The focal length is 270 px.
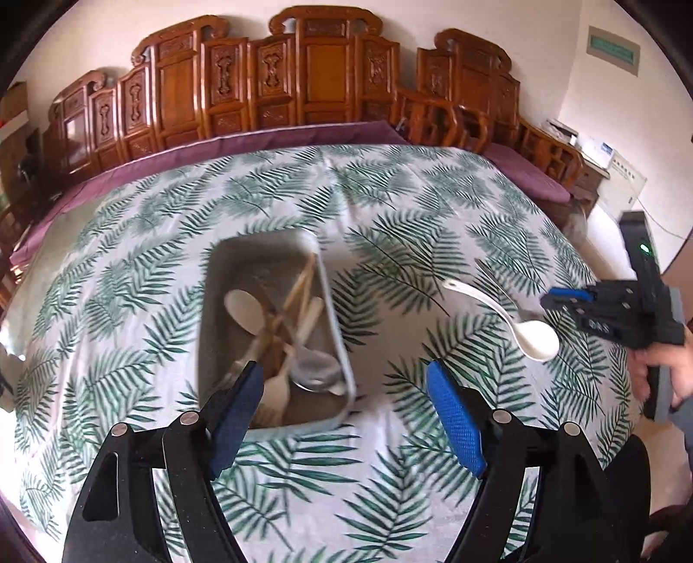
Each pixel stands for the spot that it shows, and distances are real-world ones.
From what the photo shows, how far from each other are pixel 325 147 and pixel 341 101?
2.220ft

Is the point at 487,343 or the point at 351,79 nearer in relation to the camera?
the point at 487,343

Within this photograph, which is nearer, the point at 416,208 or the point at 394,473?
the point at 394,473

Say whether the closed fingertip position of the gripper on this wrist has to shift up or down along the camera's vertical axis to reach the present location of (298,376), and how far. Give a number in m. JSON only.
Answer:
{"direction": "down", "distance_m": 0.034}

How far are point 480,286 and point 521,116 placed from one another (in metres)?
1.672

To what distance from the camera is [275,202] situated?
1.363 feet

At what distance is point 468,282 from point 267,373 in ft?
0.894

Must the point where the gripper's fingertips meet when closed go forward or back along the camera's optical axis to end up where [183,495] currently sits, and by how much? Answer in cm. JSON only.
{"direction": "back", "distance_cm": 8.8}

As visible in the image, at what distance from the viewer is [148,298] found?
28.0 centimetres

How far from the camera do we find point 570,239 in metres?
1.259

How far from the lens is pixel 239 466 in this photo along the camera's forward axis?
0.182 meters

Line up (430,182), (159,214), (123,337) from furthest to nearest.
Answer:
(430,182) → (159,214) → (123,337)

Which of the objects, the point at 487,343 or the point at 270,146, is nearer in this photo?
the point at 487,343

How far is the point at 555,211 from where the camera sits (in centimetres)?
92.4

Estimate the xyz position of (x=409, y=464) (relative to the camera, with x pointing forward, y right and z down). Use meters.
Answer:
(0.194, 0.055, 0.147)

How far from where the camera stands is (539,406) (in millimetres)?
224

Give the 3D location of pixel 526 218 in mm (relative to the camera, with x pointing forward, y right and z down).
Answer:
(466, 394, -167)

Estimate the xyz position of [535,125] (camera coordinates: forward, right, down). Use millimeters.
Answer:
(1099, 1189, -1063)

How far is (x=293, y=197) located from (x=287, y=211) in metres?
0.045

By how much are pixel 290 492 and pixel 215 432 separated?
0.159 metres

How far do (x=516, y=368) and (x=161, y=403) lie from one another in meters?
0.386

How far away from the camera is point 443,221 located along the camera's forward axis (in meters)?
0.412

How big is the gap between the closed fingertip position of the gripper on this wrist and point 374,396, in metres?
0.122

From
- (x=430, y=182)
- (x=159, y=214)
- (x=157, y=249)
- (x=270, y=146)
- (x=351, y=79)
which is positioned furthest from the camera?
(x=351, y=79)

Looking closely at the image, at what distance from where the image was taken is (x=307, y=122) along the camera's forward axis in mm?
1033

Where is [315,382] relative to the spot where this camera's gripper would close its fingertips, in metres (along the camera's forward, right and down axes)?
(0.075, -0.024, 0.035)

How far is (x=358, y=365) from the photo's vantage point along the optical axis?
25.3 cm
